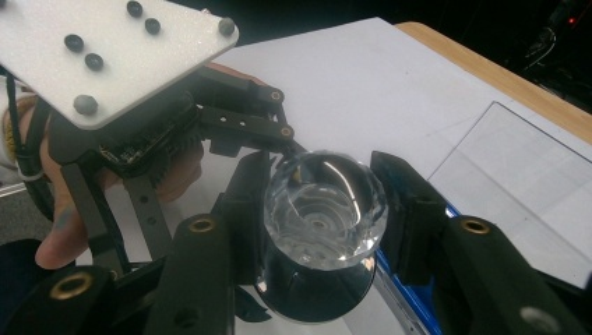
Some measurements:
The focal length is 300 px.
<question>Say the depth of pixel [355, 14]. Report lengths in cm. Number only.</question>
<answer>132.6</answer>
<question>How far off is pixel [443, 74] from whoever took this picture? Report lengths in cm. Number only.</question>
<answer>41.6</answer>
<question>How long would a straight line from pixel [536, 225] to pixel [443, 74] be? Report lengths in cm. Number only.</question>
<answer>23.8</answer>
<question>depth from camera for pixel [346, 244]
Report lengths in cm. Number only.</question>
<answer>8.4</answer>
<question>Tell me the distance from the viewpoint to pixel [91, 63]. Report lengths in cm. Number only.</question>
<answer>10.0</answer>
